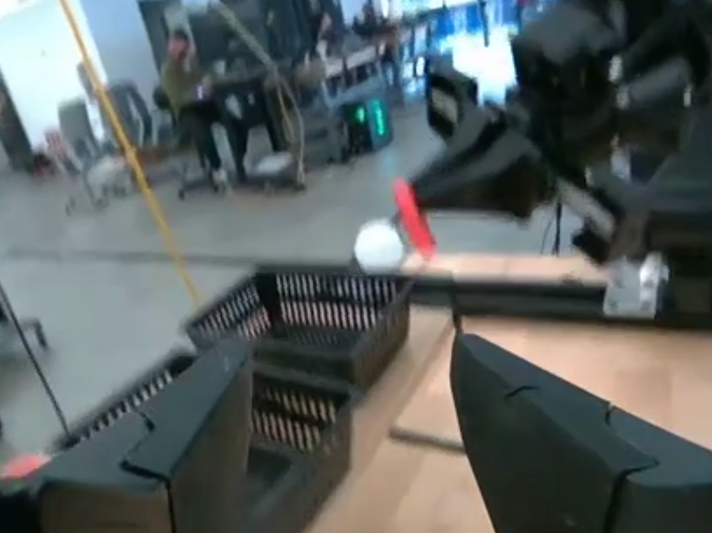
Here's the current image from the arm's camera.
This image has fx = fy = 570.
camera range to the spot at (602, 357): 62 centimetres
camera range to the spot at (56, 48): 512 centimetres
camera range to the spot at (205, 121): 466 centimetres
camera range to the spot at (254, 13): 425 centimetres
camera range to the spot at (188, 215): 447 centimetres
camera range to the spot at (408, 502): 49 centimetres
